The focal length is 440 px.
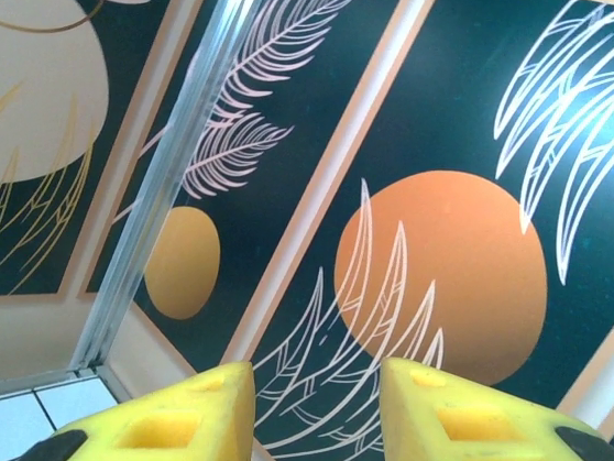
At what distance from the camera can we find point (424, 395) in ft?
0.240

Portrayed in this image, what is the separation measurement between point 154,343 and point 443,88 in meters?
0.566

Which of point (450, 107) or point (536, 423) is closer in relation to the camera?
point (536, 423)

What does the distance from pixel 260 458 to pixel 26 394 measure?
0.341 m

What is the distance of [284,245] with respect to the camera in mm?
570

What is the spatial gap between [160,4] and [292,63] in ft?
0.615

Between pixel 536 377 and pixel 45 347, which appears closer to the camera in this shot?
pixel 536 377

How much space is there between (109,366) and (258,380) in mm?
332

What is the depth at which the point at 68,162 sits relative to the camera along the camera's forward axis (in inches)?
22.75

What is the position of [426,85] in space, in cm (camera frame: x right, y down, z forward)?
(13.3, -16.1, 47.9)

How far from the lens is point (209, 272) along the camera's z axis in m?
0.641

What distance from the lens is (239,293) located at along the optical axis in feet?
1.992

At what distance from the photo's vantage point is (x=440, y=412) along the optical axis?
2.76 inches

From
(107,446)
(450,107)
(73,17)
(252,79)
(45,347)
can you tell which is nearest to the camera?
(107,446)

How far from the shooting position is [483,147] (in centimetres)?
44.1

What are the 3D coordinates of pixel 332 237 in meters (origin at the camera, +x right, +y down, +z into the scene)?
(0.031, 0.008, 0.531)

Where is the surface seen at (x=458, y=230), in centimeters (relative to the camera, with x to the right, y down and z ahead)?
(15.6, 0.0, 45.0)

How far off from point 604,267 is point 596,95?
0.156 meters

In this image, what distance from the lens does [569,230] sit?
39.5cm

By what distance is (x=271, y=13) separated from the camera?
24.12 inches

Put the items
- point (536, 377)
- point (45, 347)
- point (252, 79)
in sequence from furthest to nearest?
point (45, 347) > point (252, 79) > point (536, 377)

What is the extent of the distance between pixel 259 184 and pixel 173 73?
0.209 meters

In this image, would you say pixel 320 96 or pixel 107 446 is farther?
pixel 320 96
